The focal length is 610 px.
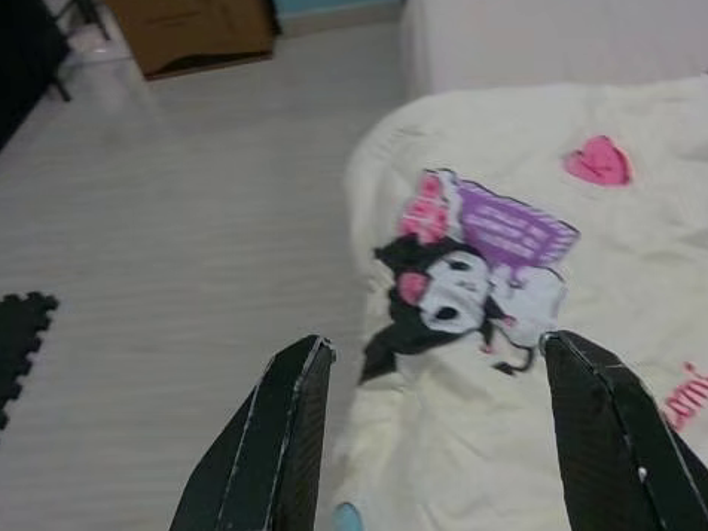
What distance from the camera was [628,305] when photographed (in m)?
0.504

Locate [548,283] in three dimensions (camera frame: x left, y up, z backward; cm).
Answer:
(-17.3, -1.7, -52.8)

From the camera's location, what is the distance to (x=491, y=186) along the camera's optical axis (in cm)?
60.7

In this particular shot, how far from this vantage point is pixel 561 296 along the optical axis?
20.36 inches

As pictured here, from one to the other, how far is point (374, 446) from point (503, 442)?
12.8 centimetres

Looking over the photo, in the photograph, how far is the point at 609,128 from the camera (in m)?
0.633

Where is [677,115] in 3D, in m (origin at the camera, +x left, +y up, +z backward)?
(-0.341, 0.158, -0.623)

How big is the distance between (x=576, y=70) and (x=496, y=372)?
468mm

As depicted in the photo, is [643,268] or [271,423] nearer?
[271,423]

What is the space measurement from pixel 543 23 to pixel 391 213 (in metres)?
0.420

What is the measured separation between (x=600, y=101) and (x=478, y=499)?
1.493ft

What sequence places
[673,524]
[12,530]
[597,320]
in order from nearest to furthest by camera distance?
[673,524] → [597,320] → [12,530]

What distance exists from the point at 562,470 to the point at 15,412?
1241 mm

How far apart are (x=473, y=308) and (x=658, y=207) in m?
0.209

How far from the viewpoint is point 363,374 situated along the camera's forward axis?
0.589 m

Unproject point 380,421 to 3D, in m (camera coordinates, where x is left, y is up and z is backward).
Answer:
(-0.024, -0.142, -0.545)

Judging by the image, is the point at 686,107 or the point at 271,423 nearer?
the point at 271,423

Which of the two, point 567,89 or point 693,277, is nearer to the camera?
point 693,277

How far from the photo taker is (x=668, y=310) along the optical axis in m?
0.497

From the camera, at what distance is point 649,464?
0.071 m

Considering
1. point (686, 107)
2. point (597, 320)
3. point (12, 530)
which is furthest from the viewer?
point (12, 530)

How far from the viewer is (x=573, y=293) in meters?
0.517

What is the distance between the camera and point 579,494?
9.0 centimetres
